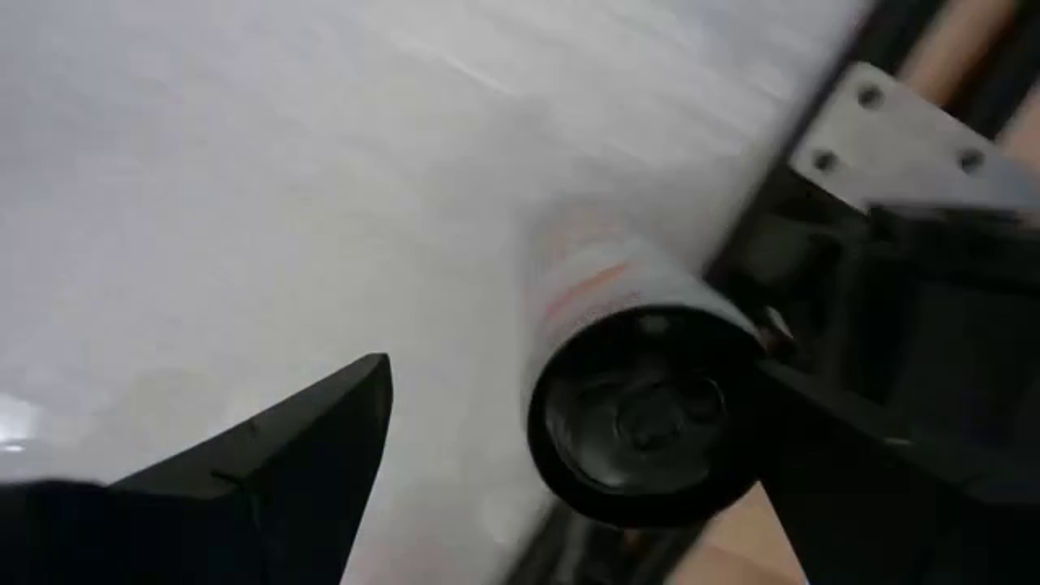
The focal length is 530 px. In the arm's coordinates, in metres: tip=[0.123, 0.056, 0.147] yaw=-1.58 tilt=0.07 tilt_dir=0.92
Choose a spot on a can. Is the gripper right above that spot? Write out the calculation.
Can: at (641, 390)
Where the gripper would land: (568, 374)
Gap right in the image ≈ 0.015 m
Gap up in the image ≈ -0.002 m
Image right, in the arm's axes = (cos(yaw), sin(yaw)) = (cos(-1.58), sin(-1.58)) = (-0.009, -1.000)
Image up, in the arm's axes = (-sin(yaw), cos(yaw)) = (1.000, -0.009)
Move = gap right * image right + gap up * image up = 0.015 * (-0.009, -1.000) + (-0.002) * (1.000, -0.009) = (-0.002, -0.015) m
Target = tip + move = (0.123, 0.056) + (-0.002, -0.015) = (0.121, 0.041) m
Length of the move = sqrt((-0.002)^2 + (-0.015)^2) = 0.015 m
Lined up (within 0.02 m)? 0.015 < 0.02, so yes
